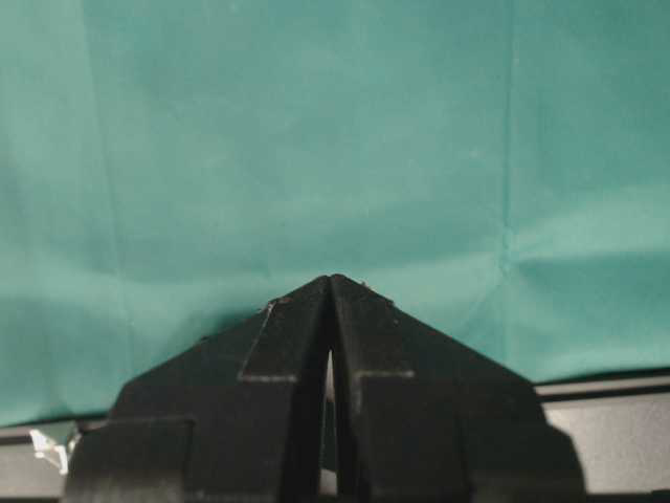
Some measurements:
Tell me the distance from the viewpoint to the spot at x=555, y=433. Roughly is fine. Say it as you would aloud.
eight centimetres

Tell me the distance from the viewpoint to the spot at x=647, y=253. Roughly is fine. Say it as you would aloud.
twenty-seven centimetres

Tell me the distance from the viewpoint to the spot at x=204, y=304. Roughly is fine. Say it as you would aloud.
twenty-eight centimetres

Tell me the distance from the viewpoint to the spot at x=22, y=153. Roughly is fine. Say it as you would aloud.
twenty-six centimetres

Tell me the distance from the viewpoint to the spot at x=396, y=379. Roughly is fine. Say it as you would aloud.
ten centimetres

